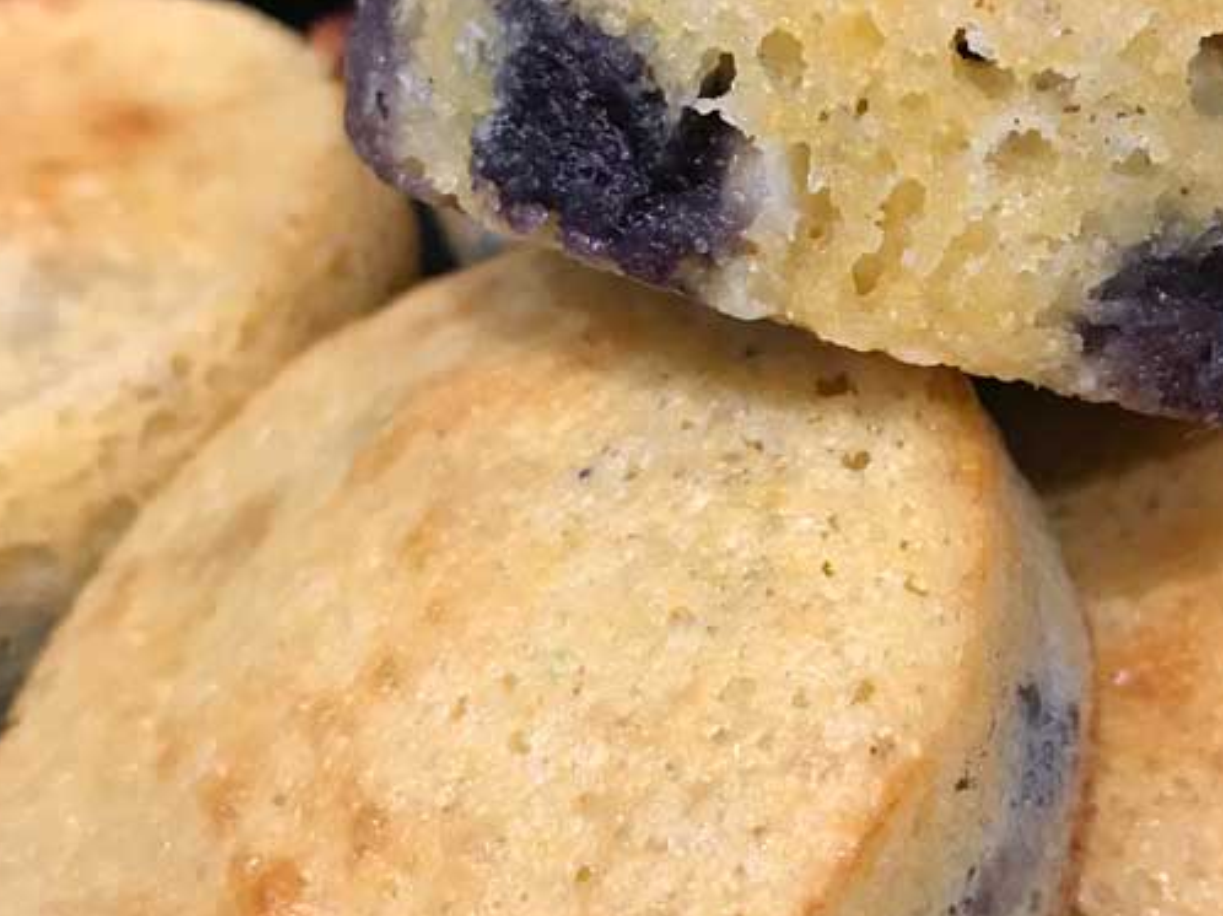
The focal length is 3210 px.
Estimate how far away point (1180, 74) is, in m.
0.177
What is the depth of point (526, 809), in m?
0.181
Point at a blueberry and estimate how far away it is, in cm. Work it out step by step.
Location: (600, 143)
Endpoints: (492, 1), (706, 259)
Apparent span = sqrt((706 - 492)^2 + (259 - 1)^2) = 335 px
Actual span: about 1.9 cm
Distance = focal length * actual span / apparent span = 3210 * 1.9 / 335 = 18.2 cm
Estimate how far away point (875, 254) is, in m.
0.182
